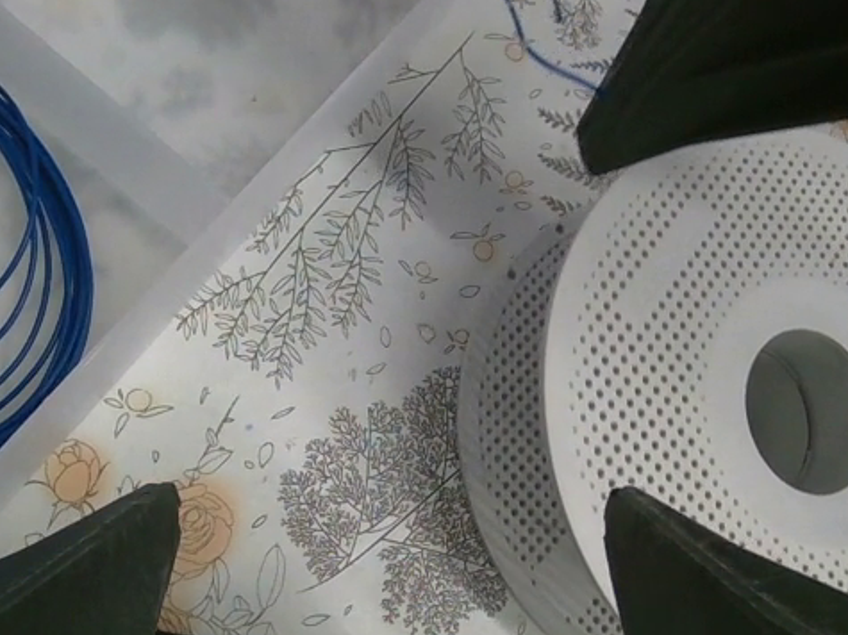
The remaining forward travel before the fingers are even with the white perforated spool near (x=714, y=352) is 0.084 m.
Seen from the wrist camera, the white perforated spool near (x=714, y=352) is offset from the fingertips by 0.099 m to the right.
